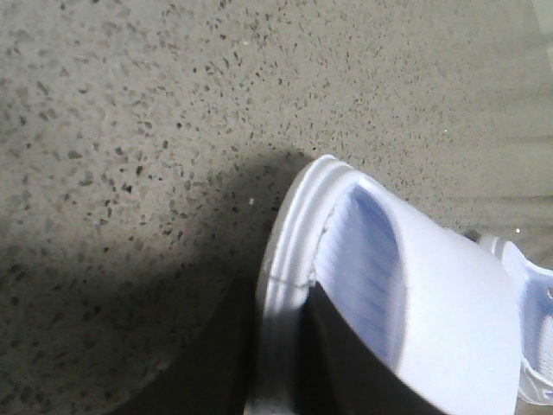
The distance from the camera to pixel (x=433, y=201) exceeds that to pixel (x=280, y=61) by 105 millimetres.
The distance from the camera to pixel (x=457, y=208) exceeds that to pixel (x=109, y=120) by 189 millimetres.
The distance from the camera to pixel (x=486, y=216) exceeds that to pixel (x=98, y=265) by 242 millimetres.
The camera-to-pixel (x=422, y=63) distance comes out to 275 millimetres.
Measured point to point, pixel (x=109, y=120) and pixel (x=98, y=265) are 40 millimetres apart.
